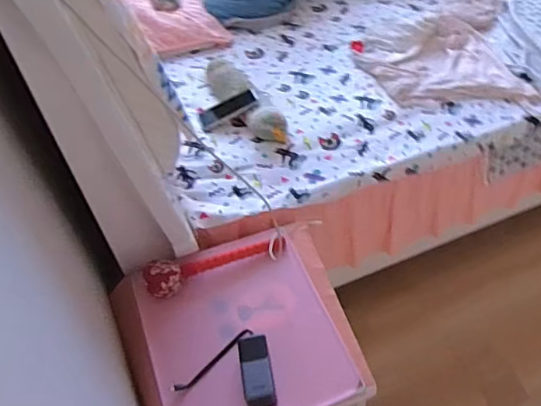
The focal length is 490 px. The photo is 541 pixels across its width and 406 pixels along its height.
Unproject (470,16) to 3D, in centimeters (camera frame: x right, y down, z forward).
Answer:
(64.8, -59.0, 157.9)

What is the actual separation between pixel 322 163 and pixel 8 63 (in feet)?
2.197

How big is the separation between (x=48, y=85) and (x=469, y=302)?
4.051 feet

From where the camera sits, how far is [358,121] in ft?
4.331

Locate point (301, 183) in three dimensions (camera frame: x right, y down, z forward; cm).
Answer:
(8.2, -4.0, 119.1)

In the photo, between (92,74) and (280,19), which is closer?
(92,74)

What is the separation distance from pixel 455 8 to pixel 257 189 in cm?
95.9

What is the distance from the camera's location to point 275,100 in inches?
54.70

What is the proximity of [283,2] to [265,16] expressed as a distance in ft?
0.292

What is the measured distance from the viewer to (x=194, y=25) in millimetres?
1599

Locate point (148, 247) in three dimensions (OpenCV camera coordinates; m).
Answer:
(-0.231, 0.096, 1.022)

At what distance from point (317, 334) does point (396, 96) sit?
0.751 m

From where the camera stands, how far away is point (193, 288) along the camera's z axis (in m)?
1.010

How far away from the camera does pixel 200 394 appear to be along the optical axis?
84.9 cm

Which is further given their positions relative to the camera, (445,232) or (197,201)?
(445,232)

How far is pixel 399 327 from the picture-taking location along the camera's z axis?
141.0 centimetres

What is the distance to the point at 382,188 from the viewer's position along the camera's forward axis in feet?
4.061

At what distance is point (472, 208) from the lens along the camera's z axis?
1.375 m

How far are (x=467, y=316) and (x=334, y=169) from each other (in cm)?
65.9

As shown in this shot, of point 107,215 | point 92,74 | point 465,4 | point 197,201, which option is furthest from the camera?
point 465,4

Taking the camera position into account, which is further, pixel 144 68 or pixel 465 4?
pixel 465 4

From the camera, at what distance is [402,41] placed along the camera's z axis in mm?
1539

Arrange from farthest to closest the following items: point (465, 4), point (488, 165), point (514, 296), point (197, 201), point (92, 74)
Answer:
point (465, 4) → point (514, 296) → point (488, 165) → point (197, 201) → point (92, 74)
